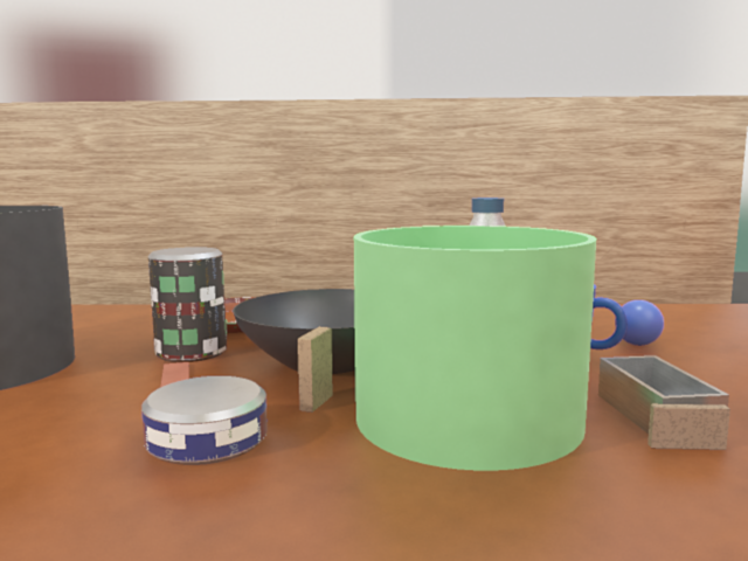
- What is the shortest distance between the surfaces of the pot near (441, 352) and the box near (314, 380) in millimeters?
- 31 millimeters
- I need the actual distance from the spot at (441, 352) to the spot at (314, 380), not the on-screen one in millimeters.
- 142 millimeters
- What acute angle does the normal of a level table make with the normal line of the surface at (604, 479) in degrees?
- 0 deg
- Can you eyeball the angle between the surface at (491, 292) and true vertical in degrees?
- 0 deg
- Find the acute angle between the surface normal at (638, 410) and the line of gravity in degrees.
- 90 deg
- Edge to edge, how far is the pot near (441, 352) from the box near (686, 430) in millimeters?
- 42 millimeters
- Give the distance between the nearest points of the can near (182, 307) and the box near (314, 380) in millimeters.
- 159 millimeters
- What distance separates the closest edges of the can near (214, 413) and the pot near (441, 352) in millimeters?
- 67 millimeters
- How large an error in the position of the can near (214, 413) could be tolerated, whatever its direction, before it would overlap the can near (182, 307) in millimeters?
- 150 millimeters
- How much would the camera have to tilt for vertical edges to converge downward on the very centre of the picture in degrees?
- 80 deg
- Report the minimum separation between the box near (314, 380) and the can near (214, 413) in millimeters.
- 38 millimeters
